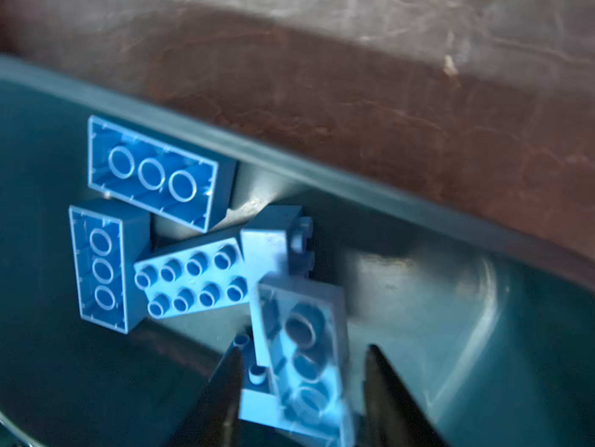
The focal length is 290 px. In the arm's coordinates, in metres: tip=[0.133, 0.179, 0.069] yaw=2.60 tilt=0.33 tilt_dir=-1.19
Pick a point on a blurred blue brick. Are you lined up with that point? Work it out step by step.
Blurred blue brick: at (305, 333)
Going straight down, the gripper lands at: (307, 330)
Offset right in the picture: about 0.000 m
Offset up in the picture: about -0.001 m
Picture right, in the arm's axes = (cos(yaw), sin(yaw)) = (cos(2.60), sin(2.60)) = (-0.857, 0.516)
Picture up, in the arm's axes = (-sin(yaw), cos(yaw)) = (-0.516, -0.857)
Move = offset right * picture right + offset up * picture up = 0.000 * (-0.857, 0.516) + (-0.001) * (-0.516, -0.857) = (0.001, 0.001) m
Target = tip + move = (0.133, 0.179) + (0.001, 0.001) = (0.134, 0.180) m
Distance to move = sqrt(0.001^2 + 0.001^2) = 0.001 m
Lined up (within 0.02 m)? 0.001 < 0.02, so yes
